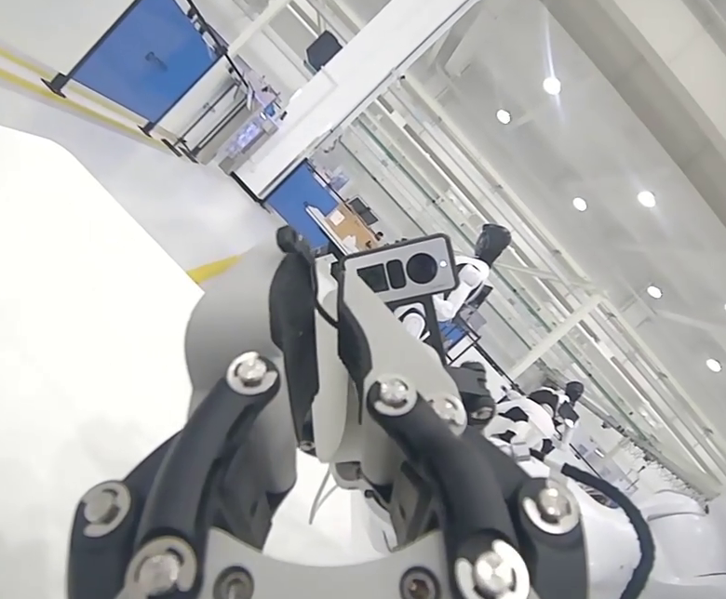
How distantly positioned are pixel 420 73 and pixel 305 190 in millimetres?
2085

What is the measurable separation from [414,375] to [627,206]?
5750 millimetres

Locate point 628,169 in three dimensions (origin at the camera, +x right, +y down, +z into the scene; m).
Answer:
(2.730, -1.336, 4.652)

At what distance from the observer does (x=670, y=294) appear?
214.40 inches

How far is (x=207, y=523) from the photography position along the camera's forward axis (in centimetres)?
6.7

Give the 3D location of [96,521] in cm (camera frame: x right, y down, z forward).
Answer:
(-4.1, 3.4, 6.5)

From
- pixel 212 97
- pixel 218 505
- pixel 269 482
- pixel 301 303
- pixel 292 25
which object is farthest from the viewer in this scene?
pixel 292 25

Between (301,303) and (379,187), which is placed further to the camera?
(379,187)

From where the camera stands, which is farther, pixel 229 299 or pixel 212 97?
pixel 212 97

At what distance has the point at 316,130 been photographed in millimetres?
4931

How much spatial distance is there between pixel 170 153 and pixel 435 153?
10.871 ft

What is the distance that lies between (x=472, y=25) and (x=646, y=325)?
422.4cm

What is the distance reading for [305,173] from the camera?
5.82 m

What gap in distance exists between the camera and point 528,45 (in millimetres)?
4343

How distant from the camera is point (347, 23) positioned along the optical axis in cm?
527.2

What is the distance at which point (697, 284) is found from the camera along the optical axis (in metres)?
5.07

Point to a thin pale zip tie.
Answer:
(319, 494)

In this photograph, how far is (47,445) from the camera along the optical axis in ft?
0.80
